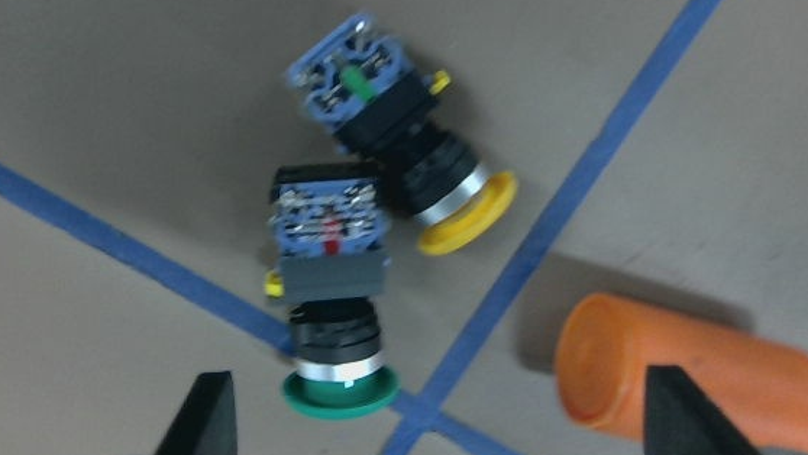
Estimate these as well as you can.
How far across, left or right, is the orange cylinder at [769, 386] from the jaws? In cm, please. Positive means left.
-11.6
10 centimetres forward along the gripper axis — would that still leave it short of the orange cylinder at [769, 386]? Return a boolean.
false
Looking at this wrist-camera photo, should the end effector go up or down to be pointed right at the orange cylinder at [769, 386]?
down
